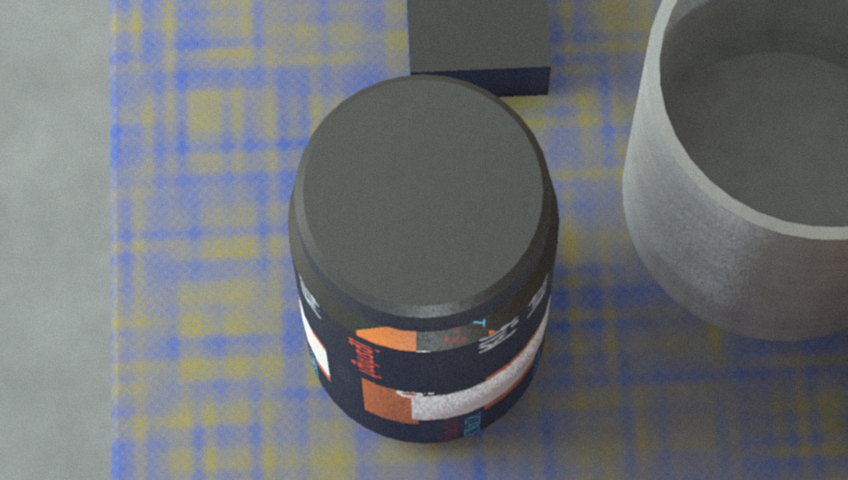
Q: Determine whether the jar at x=424, y=256 is positioned at a distance of less than 800 mm from the camera. Write 1 for yes and 0 for no.
A: 1
Q: Which has more distance from the camera: the spot at pixel x=549, y=206 or the spot at pixel x=62, y=424?
A: The spot at pixel x=62, y=424 lies farther out.
Q: Measure how far the spot at pixel x=400, y=291 and the jar at x=424, y=256 are from each other.
A: Looks like 9 mm.
Q: Distance of the spot at pixel x=400, y=291 from the lens?
A: About 547 mm.
Q: Checking: how far is the spot at pixel x=487, y=68 from the spot at pixel x=348, y=185?
A: Approximately 116 mm.
Q: Find the distance between the spot at pixel x=787, y=224 and the spot at pixel x=565, y=191.
A: Straight line: 102 mm.
